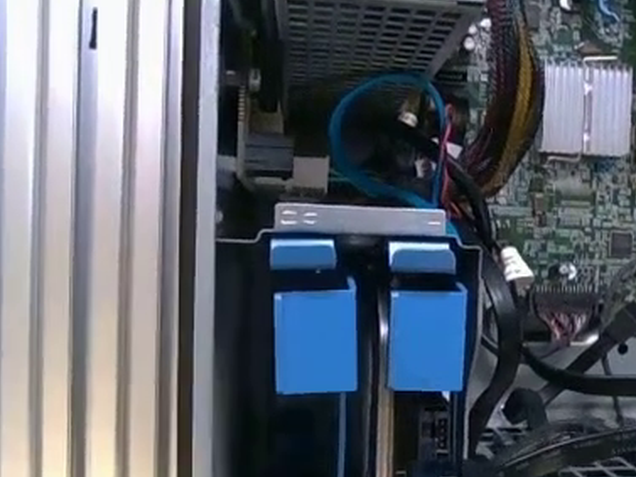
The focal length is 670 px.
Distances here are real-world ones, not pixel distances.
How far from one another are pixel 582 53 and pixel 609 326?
0.427ft

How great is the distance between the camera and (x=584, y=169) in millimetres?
311

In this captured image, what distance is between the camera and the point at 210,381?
0.159 meters

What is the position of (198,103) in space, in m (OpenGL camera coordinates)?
(-0.027, 0.031, -0.158)

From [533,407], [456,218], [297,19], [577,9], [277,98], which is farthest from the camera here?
[577,9]

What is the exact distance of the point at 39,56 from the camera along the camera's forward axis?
1.073 ft

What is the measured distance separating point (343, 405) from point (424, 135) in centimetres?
10.4

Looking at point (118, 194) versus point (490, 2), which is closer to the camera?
point (490, 2)

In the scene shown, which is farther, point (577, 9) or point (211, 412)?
point (577, 9)

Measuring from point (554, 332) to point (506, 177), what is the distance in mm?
93

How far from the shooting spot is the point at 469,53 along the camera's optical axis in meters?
0.302

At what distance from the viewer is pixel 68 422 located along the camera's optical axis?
322 mm

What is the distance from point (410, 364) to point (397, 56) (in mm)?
98

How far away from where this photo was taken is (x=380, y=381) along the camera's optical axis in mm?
177

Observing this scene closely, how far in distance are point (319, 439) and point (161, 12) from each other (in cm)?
21.4

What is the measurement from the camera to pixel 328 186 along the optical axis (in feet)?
0.770

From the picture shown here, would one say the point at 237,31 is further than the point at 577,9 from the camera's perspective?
No

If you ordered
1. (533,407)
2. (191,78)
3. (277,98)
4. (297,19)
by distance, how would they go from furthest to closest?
(533,407)
(277,98)
(297,19)
(191,78)

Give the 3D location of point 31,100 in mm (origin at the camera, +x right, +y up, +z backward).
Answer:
(-130, 63, -326)

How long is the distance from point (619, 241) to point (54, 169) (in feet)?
0.884

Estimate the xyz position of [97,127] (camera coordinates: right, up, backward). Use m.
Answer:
(-0.102, 0.051, -0.327)

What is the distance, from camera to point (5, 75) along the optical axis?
12.83 inches

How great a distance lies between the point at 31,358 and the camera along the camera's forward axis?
322mm
